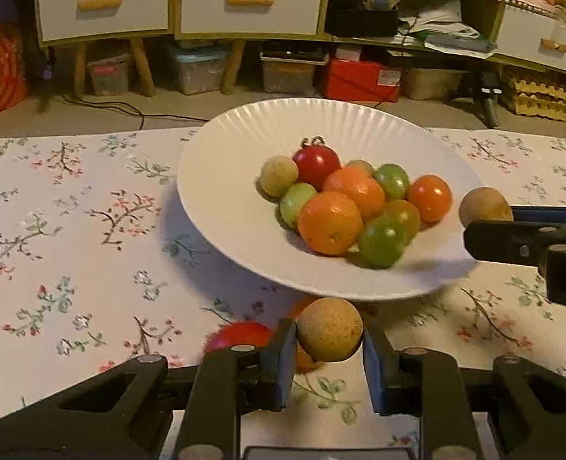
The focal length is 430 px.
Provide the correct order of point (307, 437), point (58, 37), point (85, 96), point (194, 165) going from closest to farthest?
point (307, 437) → point (194, 165) → point (58, 37) → point (85, 96)

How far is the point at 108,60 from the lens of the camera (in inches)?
41.52

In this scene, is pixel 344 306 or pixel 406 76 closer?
pixel 344 306

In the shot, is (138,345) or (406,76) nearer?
(138,345)

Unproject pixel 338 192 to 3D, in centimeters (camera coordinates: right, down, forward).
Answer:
(3.2, -2.2, 24.6)

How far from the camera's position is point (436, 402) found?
7.4 centimetres

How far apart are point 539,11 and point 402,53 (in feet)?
1.554

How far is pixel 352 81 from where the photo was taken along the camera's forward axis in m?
1.148

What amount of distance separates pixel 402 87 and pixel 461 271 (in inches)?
44.94

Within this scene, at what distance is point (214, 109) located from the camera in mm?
1090

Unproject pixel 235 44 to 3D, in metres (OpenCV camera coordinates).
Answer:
(-0.135, -0.490, 1.068)

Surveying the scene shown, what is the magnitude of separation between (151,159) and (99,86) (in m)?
0.940

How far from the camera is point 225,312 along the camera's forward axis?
0.233 meters

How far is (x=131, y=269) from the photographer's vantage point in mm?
252

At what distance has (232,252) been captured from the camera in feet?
0.700

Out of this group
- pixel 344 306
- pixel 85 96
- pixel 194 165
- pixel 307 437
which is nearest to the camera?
pixel 344 306

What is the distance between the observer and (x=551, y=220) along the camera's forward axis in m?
0.168

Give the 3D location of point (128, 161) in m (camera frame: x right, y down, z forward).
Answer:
(-0.125, -0.054, 0.328)

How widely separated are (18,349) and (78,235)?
9.1 centimetres

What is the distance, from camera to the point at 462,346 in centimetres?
22.2

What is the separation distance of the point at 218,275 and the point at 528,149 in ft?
1.158

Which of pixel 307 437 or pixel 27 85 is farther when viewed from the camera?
pixel 27 85

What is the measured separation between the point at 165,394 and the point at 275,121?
267mm
